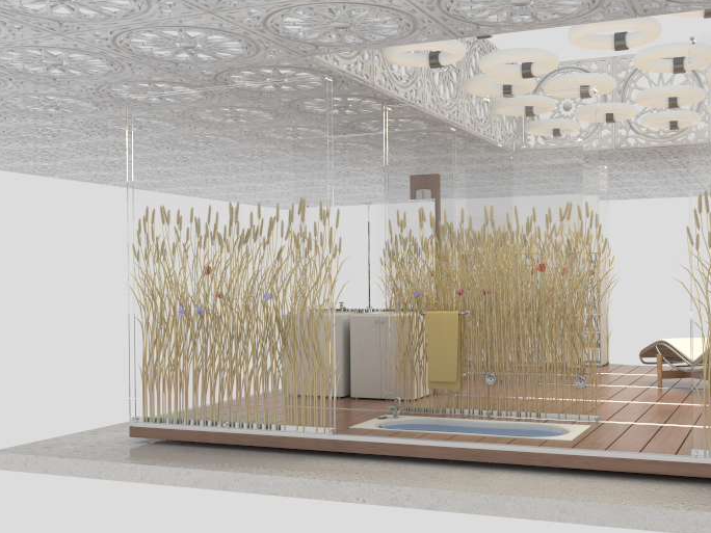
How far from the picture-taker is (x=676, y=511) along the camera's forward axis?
196 inches

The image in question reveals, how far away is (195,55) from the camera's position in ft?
22.7

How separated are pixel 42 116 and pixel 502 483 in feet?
20.3

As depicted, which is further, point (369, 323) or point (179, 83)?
point (369, 323)

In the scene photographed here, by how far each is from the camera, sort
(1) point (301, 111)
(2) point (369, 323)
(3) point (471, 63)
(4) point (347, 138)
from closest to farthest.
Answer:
(1) point (301, 111)
(2) point (369, 323)
(4) point (347, 138)
(3) point (471, 63)

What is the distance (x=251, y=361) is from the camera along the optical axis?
695 cm

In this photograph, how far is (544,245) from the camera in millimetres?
7263

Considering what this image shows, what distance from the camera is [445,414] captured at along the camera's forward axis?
7.63 m

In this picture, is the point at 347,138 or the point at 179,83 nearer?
the point at 179,83

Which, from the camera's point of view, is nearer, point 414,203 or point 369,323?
point 414,203

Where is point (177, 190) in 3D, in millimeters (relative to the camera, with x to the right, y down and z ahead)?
(-1385, -589, 7260)

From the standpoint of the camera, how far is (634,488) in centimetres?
550

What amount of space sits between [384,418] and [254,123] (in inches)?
100.0

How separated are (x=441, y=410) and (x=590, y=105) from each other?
9.00 ft

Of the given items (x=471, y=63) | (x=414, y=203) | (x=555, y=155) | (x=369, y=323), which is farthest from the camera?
(x=471, y=63)

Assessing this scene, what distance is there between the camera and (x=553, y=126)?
725 cm

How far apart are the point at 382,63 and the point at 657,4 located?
10.0 feet

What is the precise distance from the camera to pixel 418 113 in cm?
774

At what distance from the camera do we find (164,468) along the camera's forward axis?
254 inches

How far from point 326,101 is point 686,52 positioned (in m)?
3.22

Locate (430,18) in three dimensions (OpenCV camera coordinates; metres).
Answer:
(0.48, -1.59, 5.92)

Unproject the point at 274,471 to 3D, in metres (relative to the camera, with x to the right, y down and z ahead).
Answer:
(-0.54, 1.39, 6.23)

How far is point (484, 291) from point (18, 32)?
12.9 ft
